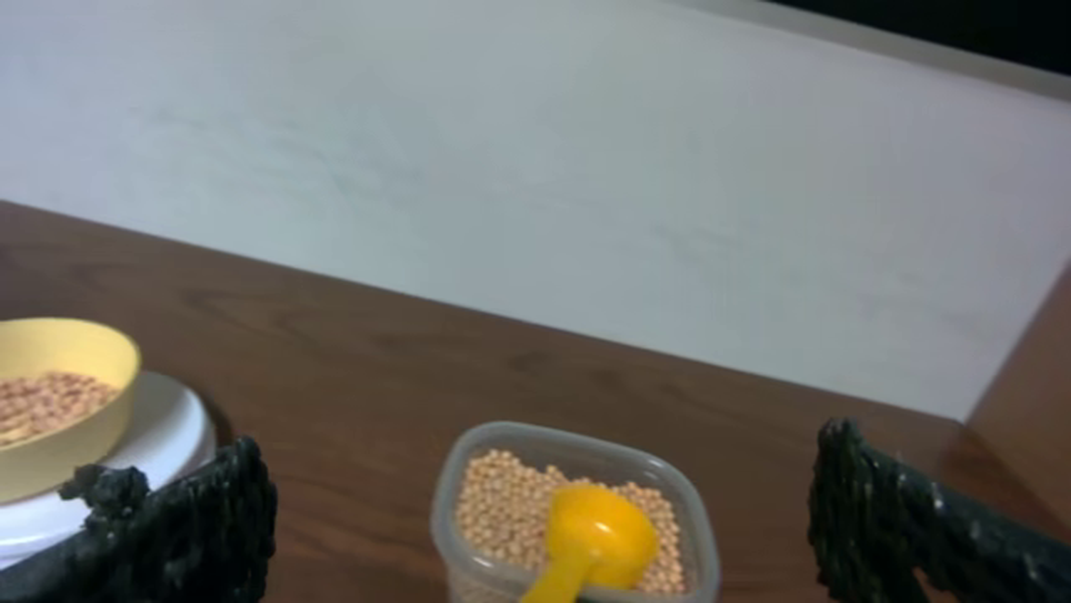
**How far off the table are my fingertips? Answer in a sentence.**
The tool tip's height over the table is 0.232 meters.

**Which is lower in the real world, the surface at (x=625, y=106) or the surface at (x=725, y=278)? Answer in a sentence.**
The one that's lower is the surface at (x=725, y=278).

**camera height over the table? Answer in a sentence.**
The lens's height over the table is 0.303 meters.

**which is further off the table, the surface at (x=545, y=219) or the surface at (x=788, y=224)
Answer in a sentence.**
The one that's higher is the surface at (x=788, y=224).

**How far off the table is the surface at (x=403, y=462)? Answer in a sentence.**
The surface at (x=403, y=462) is 0.000 meters above the table.

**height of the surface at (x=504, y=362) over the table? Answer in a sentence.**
Relative to the table, the height of the surface at (x=504, y=362) is 0.000 meters.

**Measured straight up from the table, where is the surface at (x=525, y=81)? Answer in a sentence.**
Measured up from the table, the surface at (x=525, y=81) is at 0.263 meters.

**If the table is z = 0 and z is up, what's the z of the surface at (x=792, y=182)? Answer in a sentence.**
Measured up from the table, the surface at (x=792, y=182) is at 0.229 meters.

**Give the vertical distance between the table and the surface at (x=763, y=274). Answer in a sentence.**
Relative to the table, the height of the surface at (x=763, y=274) is 0.122 meters.

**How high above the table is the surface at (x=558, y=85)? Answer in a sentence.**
Measured up from the table, the surface at (x=558, y=85) is at 0.267 meters.

